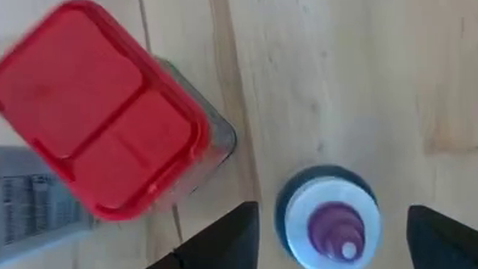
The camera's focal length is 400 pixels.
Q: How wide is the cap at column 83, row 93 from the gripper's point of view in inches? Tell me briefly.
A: Looks like 1.8 inches.
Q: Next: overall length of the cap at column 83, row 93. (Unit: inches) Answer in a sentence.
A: I'd guess 2.6 inches.
